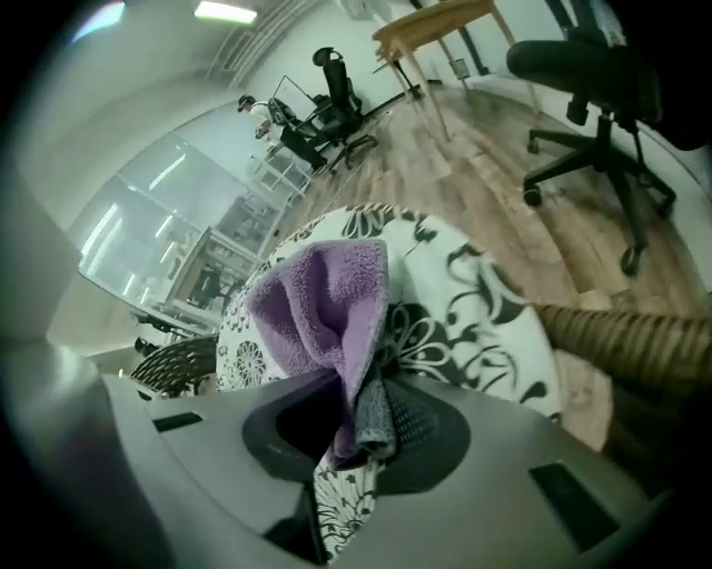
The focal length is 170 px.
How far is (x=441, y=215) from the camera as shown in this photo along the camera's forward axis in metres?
0.609

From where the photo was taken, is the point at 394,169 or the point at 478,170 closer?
the point at 478,170

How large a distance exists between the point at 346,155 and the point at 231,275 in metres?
1.977

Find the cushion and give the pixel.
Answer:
[490,323]

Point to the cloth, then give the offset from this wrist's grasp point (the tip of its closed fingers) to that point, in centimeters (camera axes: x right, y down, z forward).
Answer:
(324, 299), offset (-1.3, -4.4, -0.9)

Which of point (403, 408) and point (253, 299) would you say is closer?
point (403, 408)

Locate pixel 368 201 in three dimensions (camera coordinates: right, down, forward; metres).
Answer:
(0.068, -0.520, 0.988)

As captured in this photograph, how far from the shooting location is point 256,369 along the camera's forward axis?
0.612ft

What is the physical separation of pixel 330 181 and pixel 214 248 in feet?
4.923

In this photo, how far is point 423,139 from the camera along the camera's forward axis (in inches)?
38.60

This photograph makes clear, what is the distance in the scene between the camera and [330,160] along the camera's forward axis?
2.110 m

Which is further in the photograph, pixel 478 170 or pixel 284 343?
pixel 478 170

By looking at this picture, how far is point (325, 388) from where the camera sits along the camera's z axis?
0.250ft

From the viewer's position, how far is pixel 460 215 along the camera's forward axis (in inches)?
21.77

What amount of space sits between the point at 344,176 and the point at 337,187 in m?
0.184

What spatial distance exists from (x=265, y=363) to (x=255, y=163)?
3058mm

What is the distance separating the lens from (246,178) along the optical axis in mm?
2068

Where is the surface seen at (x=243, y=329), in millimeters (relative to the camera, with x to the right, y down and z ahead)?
(-175, 69, 222)

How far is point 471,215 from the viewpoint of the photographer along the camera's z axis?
522mm
